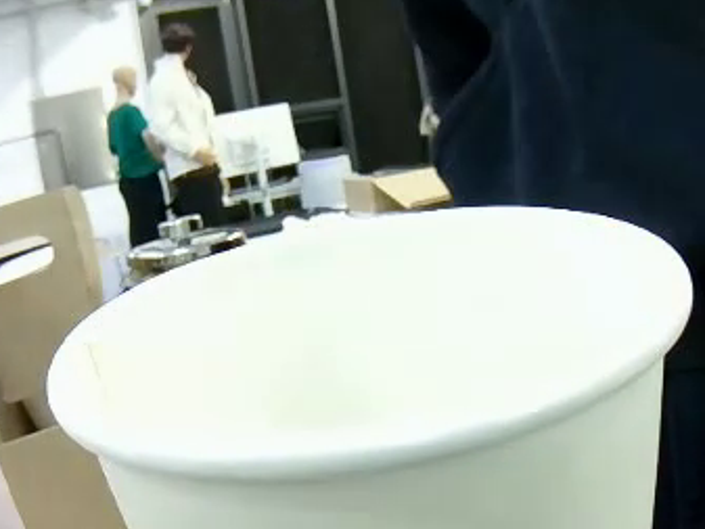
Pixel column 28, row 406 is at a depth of 530 mm.
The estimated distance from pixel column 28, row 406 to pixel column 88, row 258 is 122 mm.
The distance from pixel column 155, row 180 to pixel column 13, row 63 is 2408 mm.
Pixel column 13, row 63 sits 5782 mm from the camera.
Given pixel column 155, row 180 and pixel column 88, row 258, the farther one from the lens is pixel column 155, row 180.
